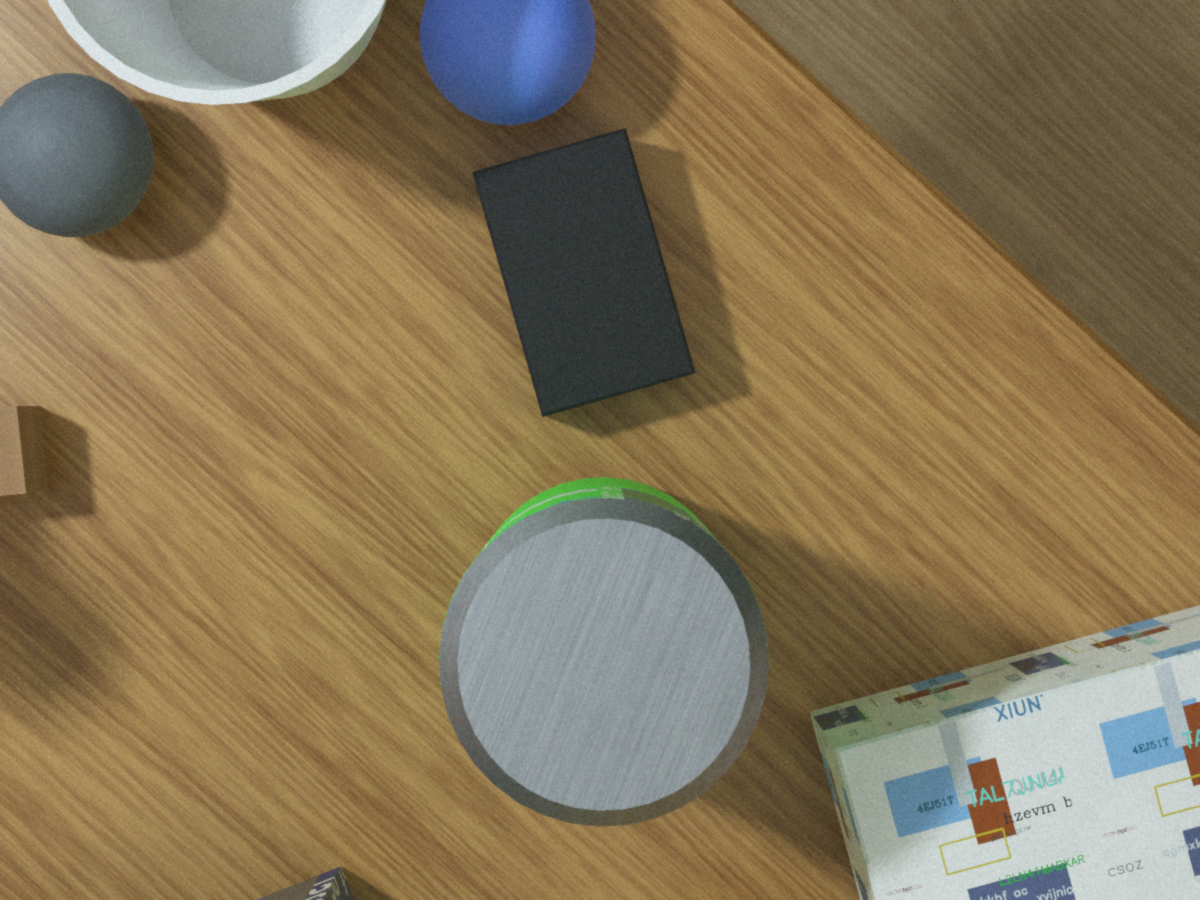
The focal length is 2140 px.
more distant: the can seen at [603, 655] or the ball seen at [72, 155]: The ball
depth reading for the spot at pixel [125, 78]: 47 centimeters
measured depth of the spot at pixel [586, 514]: 42 centimeters
